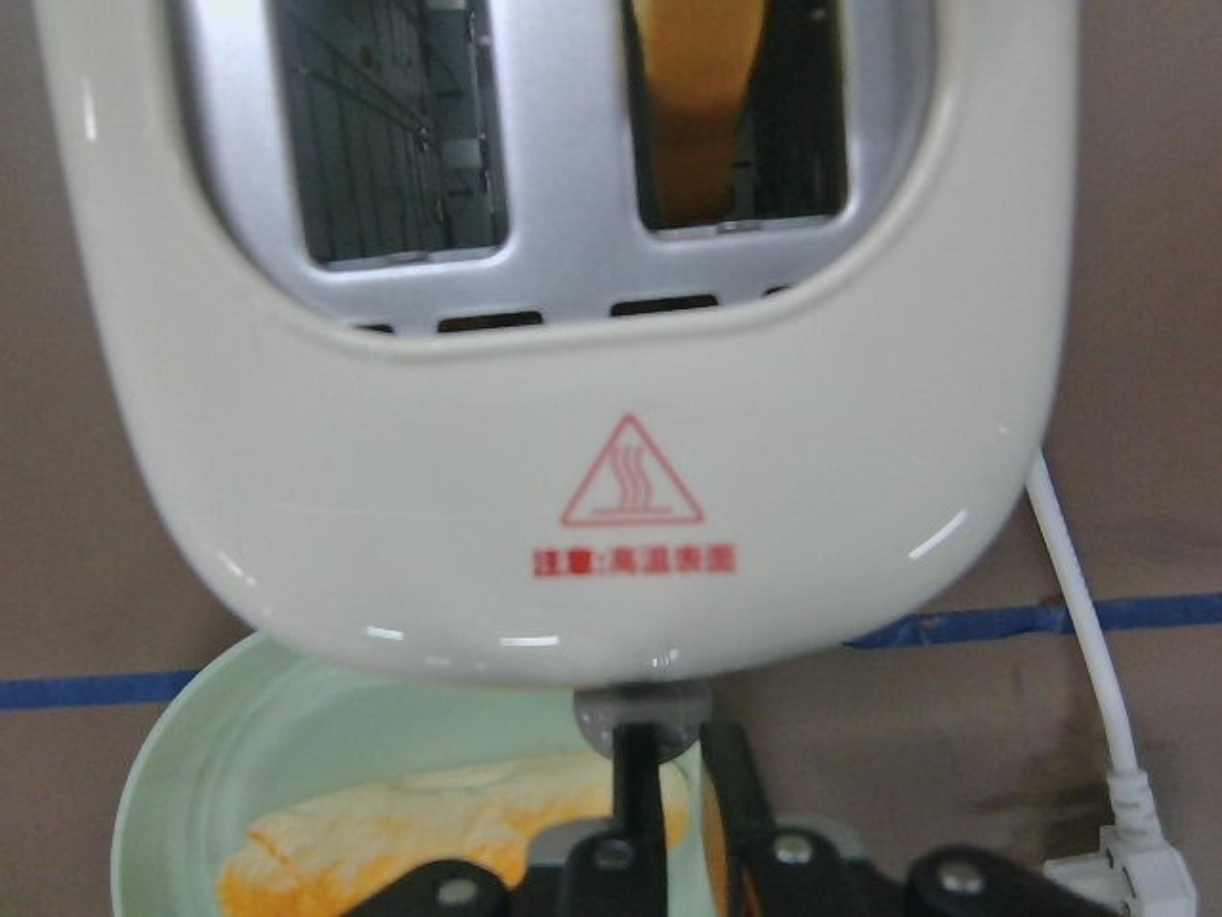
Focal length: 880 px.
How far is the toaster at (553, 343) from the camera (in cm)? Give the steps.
Physical size ≈ 12.2 cm
Edges: (104, 343), (1060, 343)
Apparent size = 1060 - 104 = 956 px
Depth = focal length × physical size / apparent size = 880 × 12.2 / 956 = 11.2 cm
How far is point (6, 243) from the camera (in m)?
0.27
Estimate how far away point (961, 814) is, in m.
0.29
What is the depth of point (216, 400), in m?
0.11
